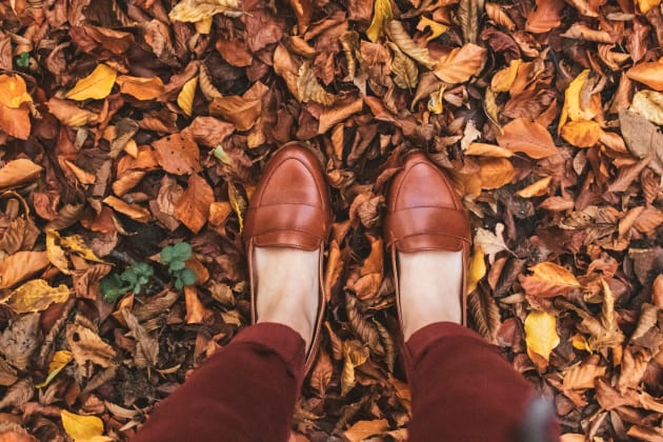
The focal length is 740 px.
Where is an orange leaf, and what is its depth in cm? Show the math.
Position in the image: (527, 138)
Edge pixels: (502, 132), (557, 148)
Size in pixels = sqrt((557 - 502)**2 + (148 - 132)**2) = 57 px
Real size ~ 6.2 cm
Depth = focal length * real size / size in pixels = 740 * 6.2 / 57 = 80.5 cm
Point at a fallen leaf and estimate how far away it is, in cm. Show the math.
Position in the image: (37, 296)
Edge pixels: (6, 302), (68, 289)
Size in pixels = sqrt((68 - 6)**2 + (302 - 289)**2) = 63 px
Real size ~ 6.8 cm
Depth = focal length * real size / size in pixels = 740 * 6.8 / 63 = 79.9 cm
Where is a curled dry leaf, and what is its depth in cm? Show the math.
Position in the image: (548, 280)
Edge pixels: (519, 279), (579, 282)
Size in pixels = sqrt((579 - 519)**2 + (282 - 279)**2) = 60 px
Real size ~ 6.6 cm
Depth = focal length * real size / size in pixels = 740 * 6.6 / 60 = 81.4 cm
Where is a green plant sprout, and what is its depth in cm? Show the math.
Position in the image: (147, 274)
Edge pixels: (101, 292), (192, 254)
Size in pixels = sqrt((192 - 101)**2 + (292 - 254)**2) = 99 px
Real size ~ 10.7 cm
Depth = focal length * real size / size in pixels = 740 * 10.7 / 99 = 80.0 cm
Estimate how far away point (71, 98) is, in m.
0.792
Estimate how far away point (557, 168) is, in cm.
81.2
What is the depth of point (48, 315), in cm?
80.8
